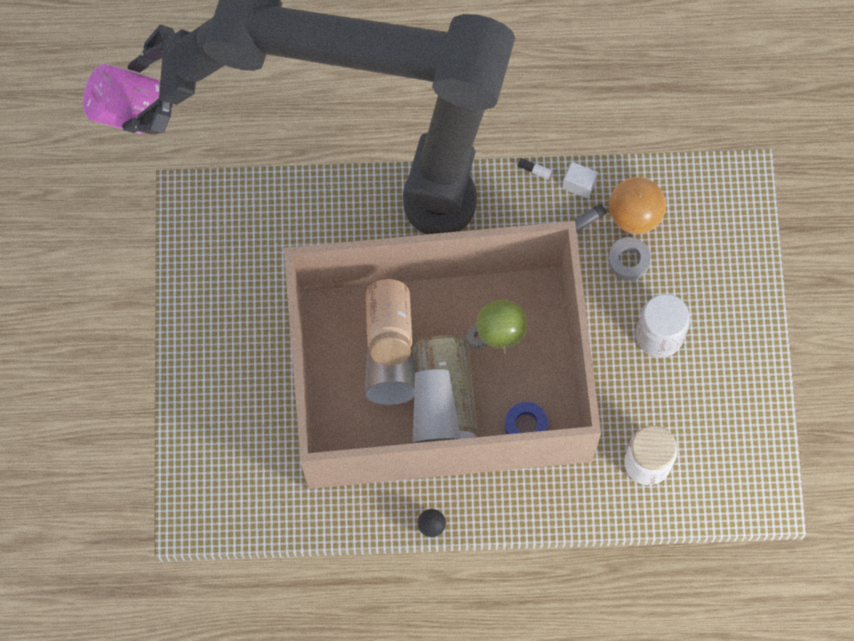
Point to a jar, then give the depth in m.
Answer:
(650,455), 2.834 m

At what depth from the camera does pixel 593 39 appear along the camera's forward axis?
4.071 meters

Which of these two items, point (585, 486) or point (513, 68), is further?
point (513, 68)

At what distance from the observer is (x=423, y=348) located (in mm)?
2904

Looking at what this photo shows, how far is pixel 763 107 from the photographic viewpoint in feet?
13.212

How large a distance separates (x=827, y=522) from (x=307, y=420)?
4.290 feet

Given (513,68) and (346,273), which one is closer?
(346,273)

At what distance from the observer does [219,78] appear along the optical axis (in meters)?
4.052

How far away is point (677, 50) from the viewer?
13.331 feet

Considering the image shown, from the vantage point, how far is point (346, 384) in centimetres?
296.4

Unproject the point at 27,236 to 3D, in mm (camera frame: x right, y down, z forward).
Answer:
(-759, -160, 3961)

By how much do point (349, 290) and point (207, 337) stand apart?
0.703 ft

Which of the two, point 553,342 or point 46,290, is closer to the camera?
point 553,342

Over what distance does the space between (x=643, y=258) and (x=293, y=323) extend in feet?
1.748

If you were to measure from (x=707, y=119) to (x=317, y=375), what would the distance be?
134.6cm

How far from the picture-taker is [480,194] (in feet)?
10.003

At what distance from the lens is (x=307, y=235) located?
9.949 ft

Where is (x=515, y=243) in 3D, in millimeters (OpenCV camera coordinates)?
(123, -106, 2893)
